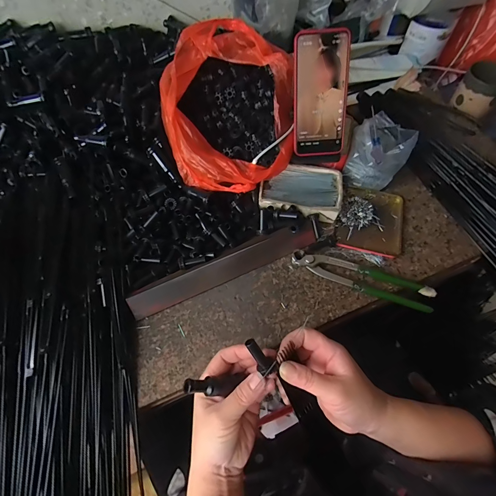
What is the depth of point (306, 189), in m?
0.468
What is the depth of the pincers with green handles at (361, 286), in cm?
42.6
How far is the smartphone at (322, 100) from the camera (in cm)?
43.6
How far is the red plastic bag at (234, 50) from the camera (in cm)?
46.9
